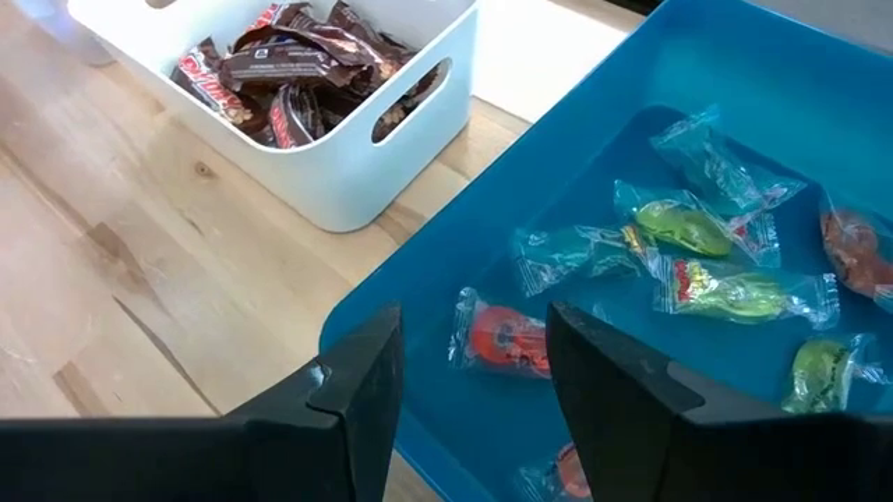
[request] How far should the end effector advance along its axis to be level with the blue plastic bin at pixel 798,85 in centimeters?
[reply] Approx. 14.1 cm.
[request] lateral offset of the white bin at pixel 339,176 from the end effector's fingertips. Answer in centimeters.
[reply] Should be 5.8 cm left.
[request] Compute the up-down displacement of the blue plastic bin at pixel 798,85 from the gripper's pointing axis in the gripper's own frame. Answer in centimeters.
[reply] 5.3 cm up in the tool frame.
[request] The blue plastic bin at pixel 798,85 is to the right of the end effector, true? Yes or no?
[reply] yes
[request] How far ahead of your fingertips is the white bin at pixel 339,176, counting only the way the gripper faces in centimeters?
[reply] Roughly 10.6 cm ahead of the tips.
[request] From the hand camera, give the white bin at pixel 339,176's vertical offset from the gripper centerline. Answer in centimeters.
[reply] Should be 1.5 cm up.
